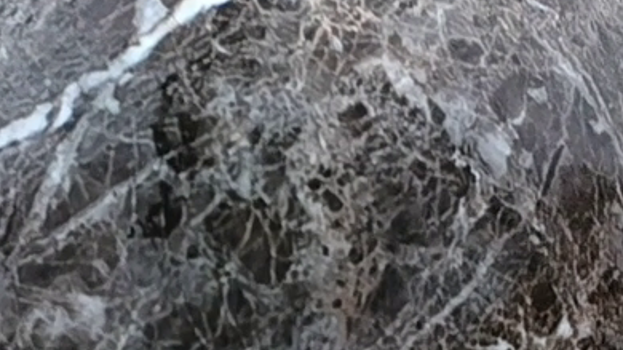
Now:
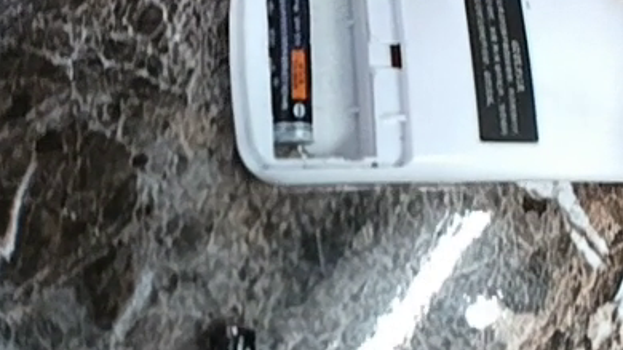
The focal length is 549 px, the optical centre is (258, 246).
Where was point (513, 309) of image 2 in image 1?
out of view
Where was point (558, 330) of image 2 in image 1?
out of view
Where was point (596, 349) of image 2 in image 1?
out of view
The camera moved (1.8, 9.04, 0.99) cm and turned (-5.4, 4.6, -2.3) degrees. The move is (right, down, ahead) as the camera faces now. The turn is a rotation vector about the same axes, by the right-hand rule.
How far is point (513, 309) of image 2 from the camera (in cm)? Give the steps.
In image 1: out of view, so can't triangulate
Estimated depth ≈ 13.4 cm
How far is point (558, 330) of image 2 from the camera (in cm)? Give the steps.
In image 1: out of view, so can't triangulate
Estimated depth ≈ 13.7 cm
